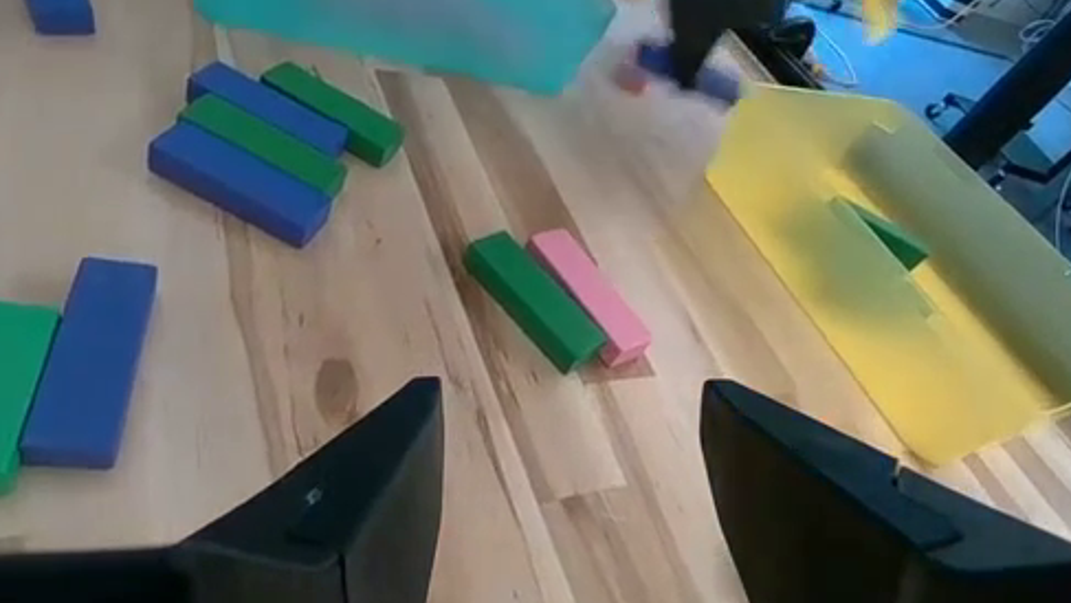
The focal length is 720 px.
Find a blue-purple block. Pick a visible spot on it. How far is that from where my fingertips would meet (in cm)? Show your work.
Where the fingertips would meet: at (592, 406), depth ≈ 10.9 cm
Blue-purple block: at (210, 166), depth ≈ 30.4 cm
Ahead = object depth - fingertip depth = 30.4 - 10.9 = 19.5 cm
Right of the fingertips ≈ -14.4 cm
Down from the fingertips ≈ -6.9 cm
Total distance = √(ahead² + right² + down²) = √(19.5² + (-14.4)² + (-6.9)²) = 25.2 cm
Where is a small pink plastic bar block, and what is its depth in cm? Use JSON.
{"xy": [557, 249], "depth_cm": 35.6}
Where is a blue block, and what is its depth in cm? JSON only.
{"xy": [73, 430], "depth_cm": 21.2}
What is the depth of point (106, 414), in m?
0.218
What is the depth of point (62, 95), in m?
0.319
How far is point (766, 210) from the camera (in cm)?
45.2
